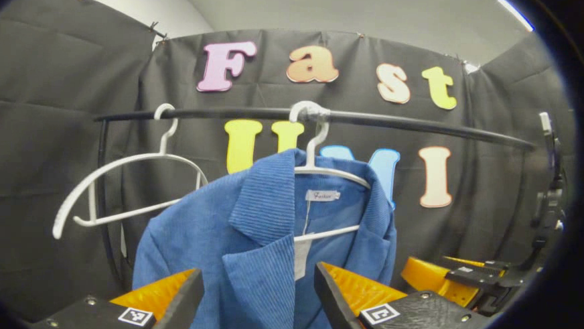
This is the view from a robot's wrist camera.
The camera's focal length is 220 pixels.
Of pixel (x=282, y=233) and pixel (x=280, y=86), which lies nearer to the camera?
Pixel (x=282, y=233) is closest.
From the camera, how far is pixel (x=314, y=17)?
About 2.127 m.
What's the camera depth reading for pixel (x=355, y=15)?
Close to 1.954 m.
